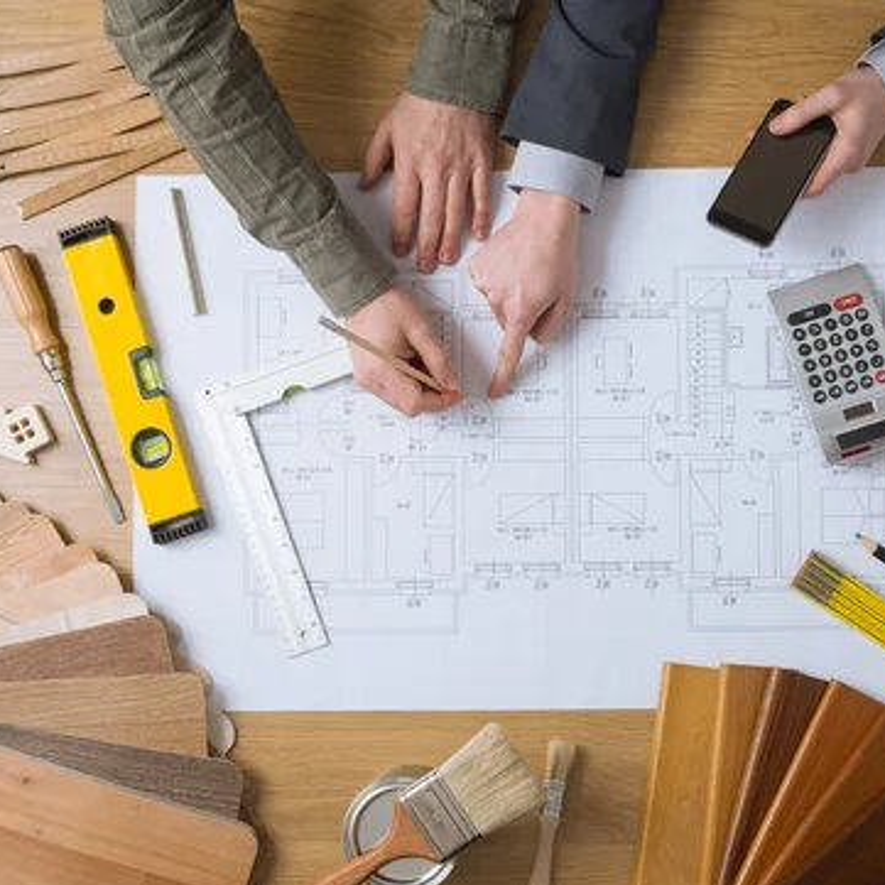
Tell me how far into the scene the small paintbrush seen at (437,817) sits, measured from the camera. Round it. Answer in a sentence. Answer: Looking through the camera, the small paintbrush seen at (437,817) is about 156 cm away.
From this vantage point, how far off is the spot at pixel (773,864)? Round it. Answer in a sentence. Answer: The depth of the spot at pixel (773,864) is 161 cm.
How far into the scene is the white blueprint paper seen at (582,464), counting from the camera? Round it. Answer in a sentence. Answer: The range from the camera to the white blueprint paper seen at (582,464) is 169 cm.
